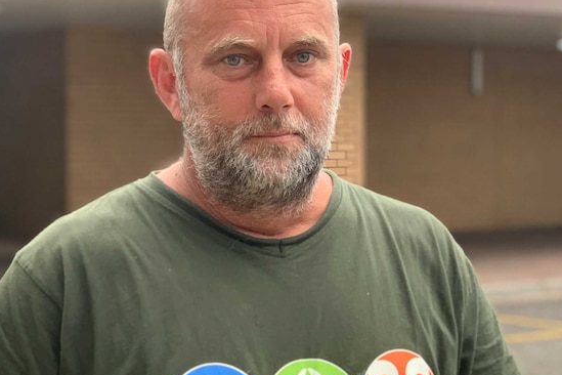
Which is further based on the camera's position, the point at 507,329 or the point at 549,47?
the point at 549,47

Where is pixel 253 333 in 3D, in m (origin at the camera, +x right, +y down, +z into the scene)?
(-0.04, 0.22, 1.68)

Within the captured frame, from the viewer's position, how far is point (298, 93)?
172 centimetres

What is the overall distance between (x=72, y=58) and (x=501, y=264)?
19.5 ft

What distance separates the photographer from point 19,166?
52.3ft

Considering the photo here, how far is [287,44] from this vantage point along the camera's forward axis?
1710 millimetres

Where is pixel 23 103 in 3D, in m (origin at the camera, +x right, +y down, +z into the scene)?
(-3.62, -1.17, 15.76)

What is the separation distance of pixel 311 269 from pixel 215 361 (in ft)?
0.71

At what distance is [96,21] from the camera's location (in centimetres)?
1352

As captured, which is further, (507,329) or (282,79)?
(507,329)

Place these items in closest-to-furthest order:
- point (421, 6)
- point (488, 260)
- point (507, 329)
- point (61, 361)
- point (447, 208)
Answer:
point (61, 361) → point (507, 329) → point (421, 6) → point (488, 260) → point (447, 208)

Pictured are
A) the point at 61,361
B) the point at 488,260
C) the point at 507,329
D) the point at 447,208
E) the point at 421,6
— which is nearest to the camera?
the point at 61,361

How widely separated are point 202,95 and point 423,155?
16.4 m

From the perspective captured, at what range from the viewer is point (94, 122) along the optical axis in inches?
559

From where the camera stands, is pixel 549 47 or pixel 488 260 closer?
pixel 488 260

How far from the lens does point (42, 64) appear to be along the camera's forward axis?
14887mm

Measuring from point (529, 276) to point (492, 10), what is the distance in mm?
3069

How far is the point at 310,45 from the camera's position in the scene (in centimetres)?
173

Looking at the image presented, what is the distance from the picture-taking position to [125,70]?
563 inches

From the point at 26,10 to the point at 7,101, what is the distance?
4104 mm

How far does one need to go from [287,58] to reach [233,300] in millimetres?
378

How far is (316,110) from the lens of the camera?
5.76 ft

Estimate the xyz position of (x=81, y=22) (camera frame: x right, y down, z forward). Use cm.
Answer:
(-243, -202, 1371)
